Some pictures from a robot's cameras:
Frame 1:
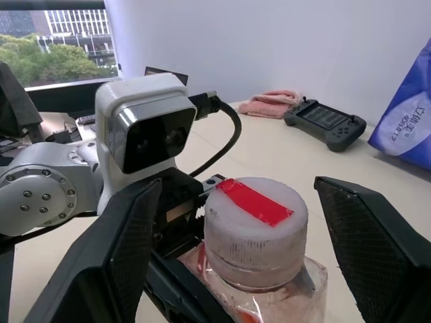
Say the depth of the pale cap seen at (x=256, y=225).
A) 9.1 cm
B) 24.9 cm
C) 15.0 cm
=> A
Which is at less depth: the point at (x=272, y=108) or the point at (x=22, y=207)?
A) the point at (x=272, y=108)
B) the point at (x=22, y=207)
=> B
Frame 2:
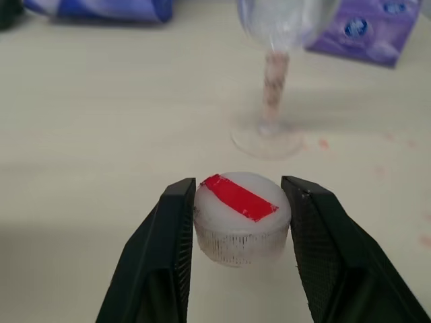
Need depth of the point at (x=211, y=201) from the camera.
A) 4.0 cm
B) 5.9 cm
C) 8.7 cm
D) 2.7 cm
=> C
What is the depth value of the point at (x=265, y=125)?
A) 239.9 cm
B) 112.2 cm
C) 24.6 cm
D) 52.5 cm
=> C
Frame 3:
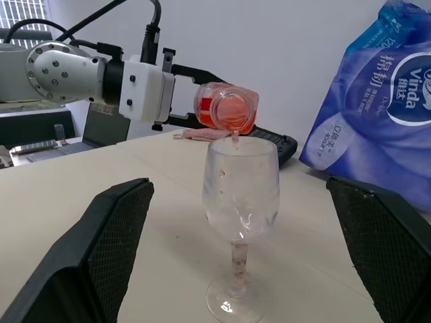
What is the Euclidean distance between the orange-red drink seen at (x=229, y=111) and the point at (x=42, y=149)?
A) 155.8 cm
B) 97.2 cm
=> B
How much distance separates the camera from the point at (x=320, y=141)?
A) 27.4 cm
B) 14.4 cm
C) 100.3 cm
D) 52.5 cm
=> D
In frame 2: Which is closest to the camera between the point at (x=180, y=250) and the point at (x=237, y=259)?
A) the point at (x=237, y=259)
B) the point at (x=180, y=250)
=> B
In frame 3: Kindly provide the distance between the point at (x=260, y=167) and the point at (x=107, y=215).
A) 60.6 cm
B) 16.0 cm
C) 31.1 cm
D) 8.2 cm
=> B
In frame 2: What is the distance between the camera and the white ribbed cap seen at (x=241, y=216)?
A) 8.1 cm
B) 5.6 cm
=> A
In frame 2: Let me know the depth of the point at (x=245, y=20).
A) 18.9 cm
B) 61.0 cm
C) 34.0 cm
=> A
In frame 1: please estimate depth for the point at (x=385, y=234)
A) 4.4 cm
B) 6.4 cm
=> B
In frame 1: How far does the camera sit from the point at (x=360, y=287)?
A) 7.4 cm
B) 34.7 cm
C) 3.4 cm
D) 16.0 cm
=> A
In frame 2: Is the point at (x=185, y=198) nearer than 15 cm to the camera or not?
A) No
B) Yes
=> B
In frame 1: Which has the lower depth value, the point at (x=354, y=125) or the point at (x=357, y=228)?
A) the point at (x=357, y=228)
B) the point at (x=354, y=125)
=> A
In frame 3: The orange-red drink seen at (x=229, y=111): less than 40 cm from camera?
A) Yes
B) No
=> A
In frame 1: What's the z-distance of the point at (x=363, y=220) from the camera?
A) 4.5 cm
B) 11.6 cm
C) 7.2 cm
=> C
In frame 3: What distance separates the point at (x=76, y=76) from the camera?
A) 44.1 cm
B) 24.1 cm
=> B
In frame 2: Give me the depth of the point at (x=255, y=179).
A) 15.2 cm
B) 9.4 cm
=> B
